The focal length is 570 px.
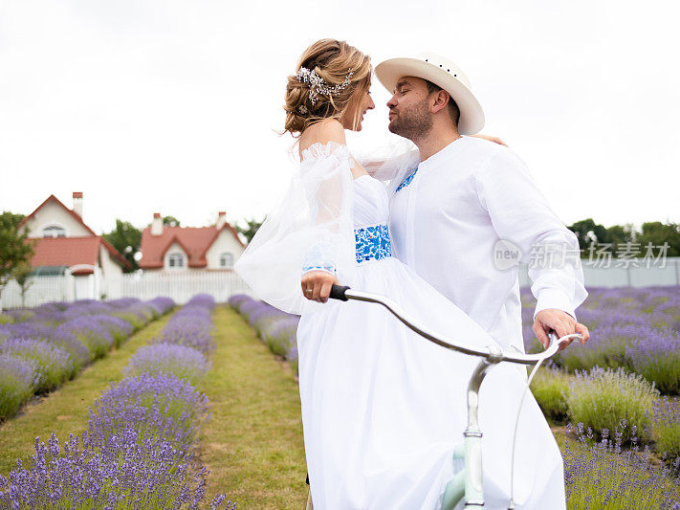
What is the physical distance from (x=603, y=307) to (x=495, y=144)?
1242 centimetres

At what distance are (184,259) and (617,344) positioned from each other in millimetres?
33633

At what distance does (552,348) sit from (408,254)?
976 mm

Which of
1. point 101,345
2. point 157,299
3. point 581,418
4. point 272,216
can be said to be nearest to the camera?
point 272,216

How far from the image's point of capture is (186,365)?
6234mm

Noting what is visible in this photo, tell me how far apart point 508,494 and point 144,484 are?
1744mm

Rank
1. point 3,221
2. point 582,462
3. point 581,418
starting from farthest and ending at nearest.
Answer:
point 3,221 > point 581,418 > point 582,462

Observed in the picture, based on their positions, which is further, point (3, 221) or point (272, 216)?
point (3, 221)

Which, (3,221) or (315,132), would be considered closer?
(315,132)

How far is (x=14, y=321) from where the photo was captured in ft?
39.2

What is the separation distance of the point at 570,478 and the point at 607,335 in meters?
5.07

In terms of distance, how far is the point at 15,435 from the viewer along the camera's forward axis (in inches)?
208

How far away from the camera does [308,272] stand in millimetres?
1751

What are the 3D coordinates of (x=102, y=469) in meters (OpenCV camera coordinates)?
(-1.10, 0.99, 2.63)

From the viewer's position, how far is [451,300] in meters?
2.29

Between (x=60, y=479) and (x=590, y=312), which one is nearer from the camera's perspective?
(x=60, y=479)

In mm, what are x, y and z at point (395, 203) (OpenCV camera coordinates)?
(241, -225, 2504)

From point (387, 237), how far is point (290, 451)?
3520 mm

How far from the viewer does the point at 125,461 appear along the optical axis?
2.77 m

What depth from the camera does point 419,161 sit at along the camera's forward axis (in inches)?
105

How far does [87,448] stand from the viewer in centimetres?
312

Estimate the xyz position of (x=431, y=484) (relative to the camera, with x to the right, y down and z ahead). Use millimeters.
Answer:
(242, 605, 1520)

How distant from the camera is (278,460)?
494 cm
